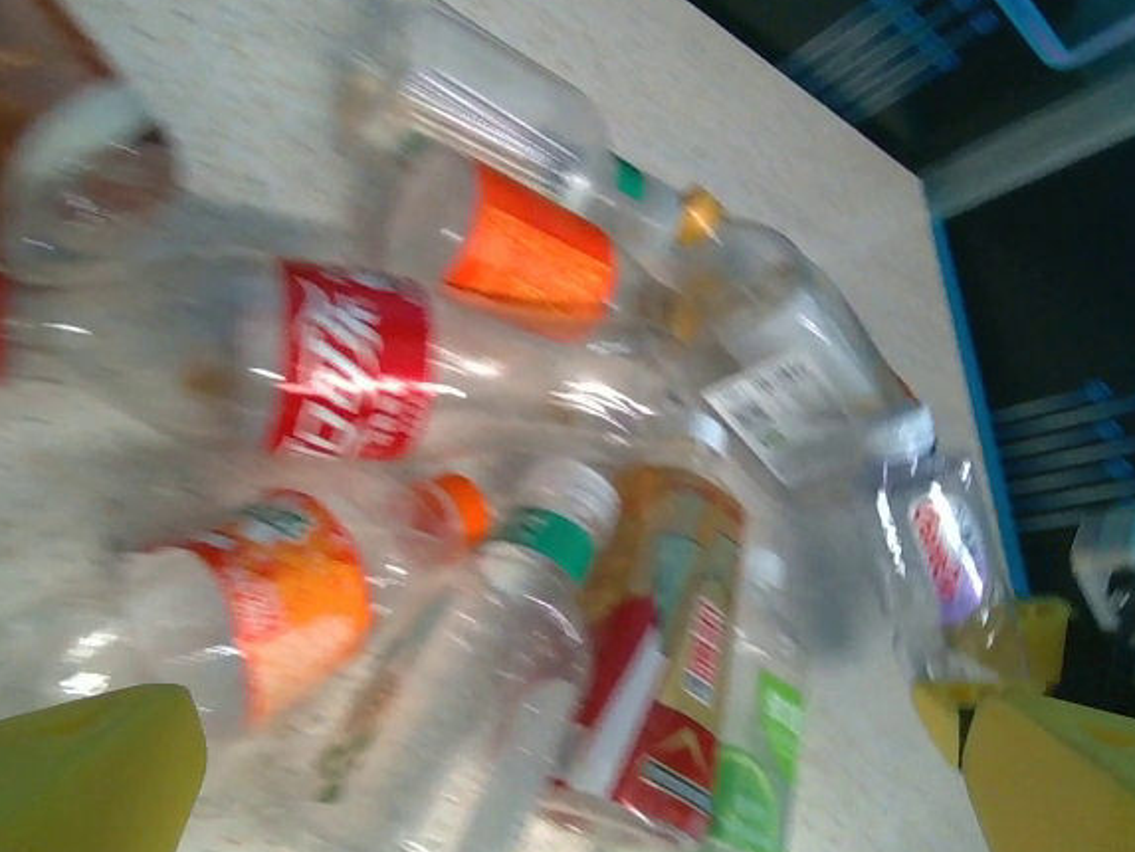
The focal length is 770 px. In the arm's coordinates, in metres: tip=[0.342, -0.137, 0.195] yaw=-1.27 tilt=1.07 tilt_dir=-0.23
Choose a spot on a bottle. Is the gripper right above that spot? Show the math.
Bottle: pixel (414, 837)
Spot straight below the gripper: (150, 738)
Offset right in the image: about 0.058 m
Offset up in the image: about -0.024 m
Image right, in the arm's axes = (cos(yaw), sin(yaw)) = (cos(-1.27), sin(-1.27)) = (0.296, -0.955)
Image up, in the arm's axes = (-sin(yaw), cos(yaw)) = (0.955, 0.296)
Move = offset right * image right + offset up * image up = 0.058 * (0.296, -0.955) + (-0.024) * (0.955, 0.296) = (-0.006, -0.062) m
Goal = tip + move = (0.342, -0.137) + (-0.006, -0.062) = (0.336, -0.199) m
Distance to move = sqrt((-0.006)^2 + (-0.062)^2) = 0.062 m
Lined up (within 0.02 m)? 0.062 >= 0.02, so no
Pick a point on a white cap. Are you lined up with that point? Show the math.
White cap: pixel (559, 484)
Spot straight below the gripper: (150, 738)
Offset right in the image: about 0.116 m
Offset up in the image: about 0.094 m
Image right, in the arm's axes = (cos(yaw), sin(yaw)) = (cos(-1.27), sin(-1.27)) = (0.296, -0.955)
Image up, in the arm's axes = (-sin(yaw), cos(yaw)) = (0.955, 0.296)
Move = offset right * image right + offset up * image up = 0.116 * (0.296, -0.955) + 0.094 * (0.955, 0.296) = (0.124, -0.083) m
Goal = tip + move = (0.342, -0.137) + (0.124, -0.083) = (0.466, -0.220) m
Distance to move = sqrt(0.124^2 + (-0.083)^2) = 0.149 m
Lined up (within 0.02 m)? 0.149 >= 0.02, so no
